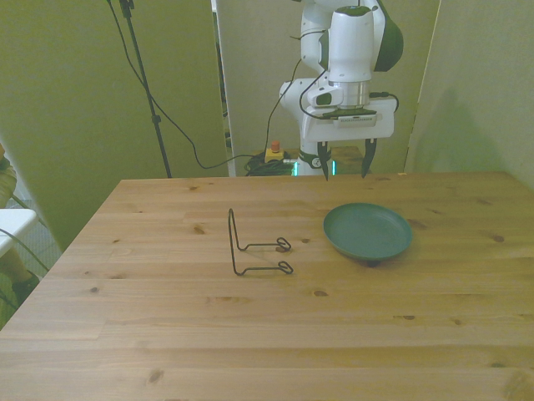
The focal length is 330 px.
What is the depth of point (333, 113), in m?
0.678
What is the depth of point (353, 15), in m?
0.592
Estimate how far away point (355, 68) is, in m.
0.627
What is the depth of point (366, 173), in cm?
76.0
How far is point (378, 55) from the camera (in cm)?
69.0
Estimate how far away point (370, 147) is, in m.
0.731
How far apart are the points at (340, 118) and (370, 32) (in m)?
0.167
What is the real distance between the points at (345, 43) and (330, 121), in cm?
15.3
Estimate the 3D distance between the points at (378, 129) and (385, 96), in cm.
6.7
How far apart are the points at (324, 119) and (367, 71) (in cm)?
12.4
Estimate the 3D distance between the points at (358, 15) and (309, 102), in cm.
17.4
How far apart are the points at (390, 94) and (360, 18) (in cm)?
16.9
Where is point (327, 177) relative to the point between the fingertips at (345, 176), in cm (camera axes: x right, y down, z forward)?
-4.6, 0.3, -1.1
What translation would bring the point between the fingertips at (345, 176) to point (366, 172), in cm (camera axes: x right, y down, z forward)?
4.5, -0.9, -1.6
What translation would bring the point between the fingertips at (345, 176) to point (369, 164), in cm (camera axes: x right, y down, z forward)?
4.8, -2.5, -2.5
